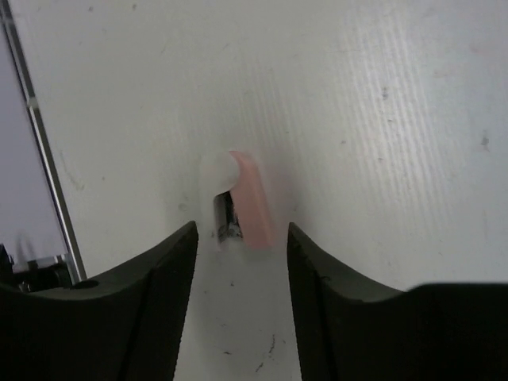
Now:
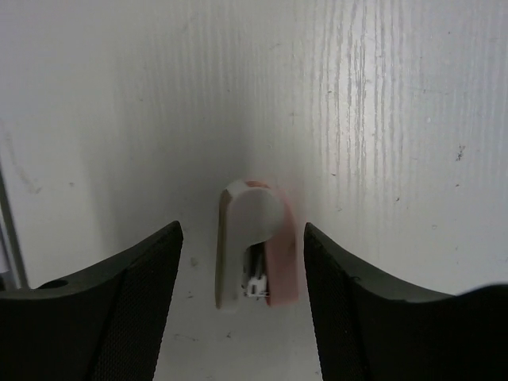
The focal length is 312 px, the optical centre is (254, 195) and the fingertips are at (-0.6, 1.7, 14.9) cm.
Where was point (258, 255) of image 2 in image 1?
[230, 205]
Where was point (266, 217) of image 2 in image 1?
[226, 173]
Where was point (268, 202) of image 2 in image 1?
[226, 161]
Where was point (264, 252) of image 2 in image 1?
[231, 200]
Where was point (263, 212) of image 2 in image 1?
[223, 168]
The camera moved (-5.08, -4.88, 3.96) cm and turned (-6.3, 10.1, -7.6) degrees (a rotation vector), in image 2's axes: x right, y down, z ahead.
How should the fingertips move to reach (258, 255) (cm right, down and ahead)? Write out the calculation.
Same point in image 1: (230, 205)
Lens distortion: small
Without the rotation = (230, 205) rotated by (6.3, -10.1, 7.6) degrees = (174, 163)
Shift in y = 163 − 255 = -92 px
Pixels from centre = 163 − 195 = -32 px
Depth = (focal length × move down − pixels from centre × move ahead) / shift = (312 × (-4.88) − (-32) × 3.96) / (-92) = (-1522.56 − (-126.72)) / (-92) = -1395.84 / (-92) = 15.2 cm
Right of the camera = (x − centre x) × depth / focal length = (258 − 254) × 15.2 / 312 = 0.2 cm
Down from the camera = (y − centre y) × depth / focal length = (255 − 195) × 15.2 / 312 = 2.9 cm
Offset = (right, down, depth) − fingertips = (0.2, 2.9, 15.2) − (-0.6, 1.7, 14.9) = (0.8, 1.2, 0.3) cm
Is that point where the fingertips would close? yes
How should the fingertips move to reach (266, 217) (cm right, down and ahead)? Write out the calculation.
Same point in image 1: (226, 173)
Lens distortion: small
Without the rotation = (226, 173) rotated by (6.3, -10.1, 7.6) degrees = (174, 129)
Shift in x = 174 − 266 = -92 px
Pixels from centre = 174 − 254 = -80 px
Depth = (focal length × move right − pixels from centre × move ahead) / shift = (312 × (-5.08) − (-80) × 3.96) / (-92) = (-1584.96 − (-316.8)) / (-92) = -1268.16 / (-92) = 13.8 cm
Right of the camera = (x − centre x) × depth / focal length = (266 − 254) × 13.8 / 312 = 0.5 cm
Down from the camera = (y − centre y) × depth / focal length = (217 − 195) × 13.8 / 312 = 1.0 cm
Offset = (right, down, depth) − fingertips = (0.5, 1.0, 13.8) − (-0.6, 1.7, 14.9) = (1.1, -0.7, -1.1) cm
Is that point where the fingertips would close? maybe
